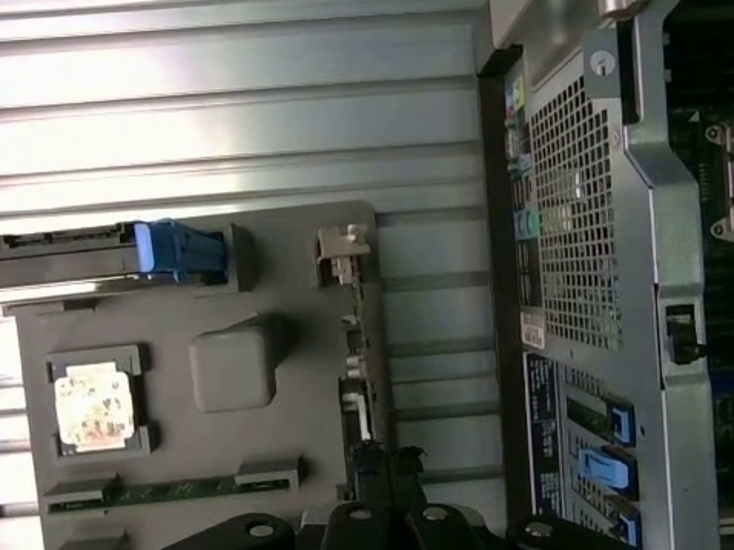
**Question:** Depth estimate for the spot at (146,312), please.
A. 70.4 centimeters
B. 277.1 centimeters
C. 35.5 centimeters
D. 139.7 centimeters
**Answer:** C.

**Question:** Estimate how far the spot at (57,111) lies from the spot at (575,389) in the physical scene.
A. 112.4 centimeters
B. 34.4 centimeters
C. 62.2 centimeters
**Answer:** B.

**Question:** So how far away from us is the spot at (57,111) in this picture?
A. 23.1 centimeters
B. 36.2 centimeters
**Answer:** B.

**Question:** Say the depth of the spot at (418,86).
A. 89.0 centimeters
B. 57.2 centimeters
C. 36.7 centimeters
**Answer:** C.

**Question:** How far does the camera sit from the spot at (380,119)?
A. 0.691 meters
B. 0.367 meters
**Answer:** B.

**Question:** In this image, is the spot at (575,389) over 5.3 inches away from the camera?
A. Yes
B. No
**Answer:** A.

